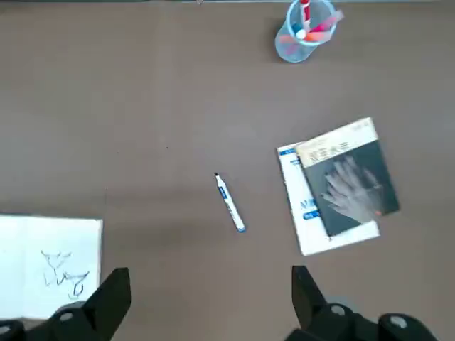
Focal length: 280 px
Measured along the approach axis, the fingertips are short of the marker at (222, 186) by 42 cm.
